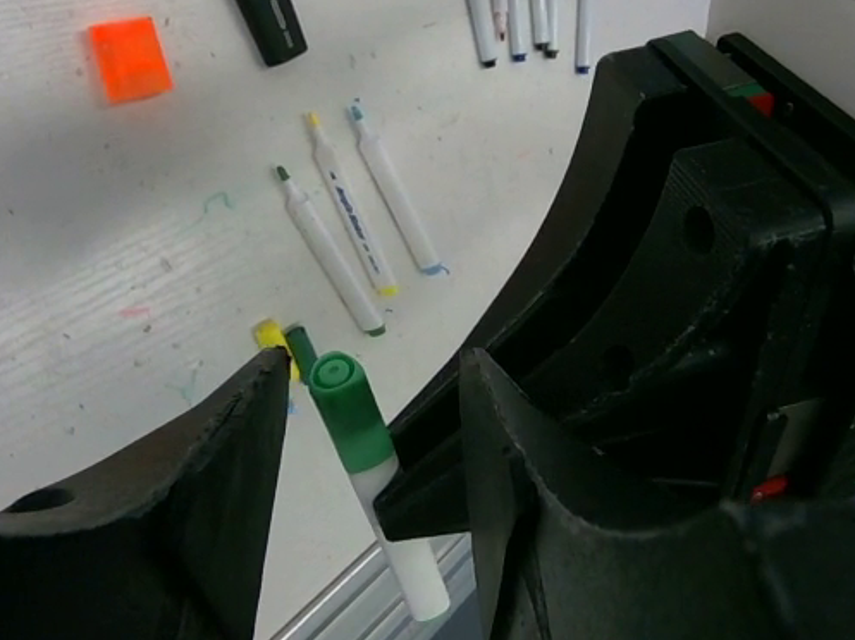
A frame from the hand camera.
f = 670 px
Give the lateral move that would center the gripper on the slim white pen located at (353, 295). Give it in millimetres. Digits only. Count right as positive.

-27

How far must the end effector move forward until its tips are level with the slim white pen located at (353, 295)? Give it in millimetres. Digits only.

138

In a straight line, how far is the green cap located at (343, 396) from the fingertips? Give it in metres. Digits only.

0.013

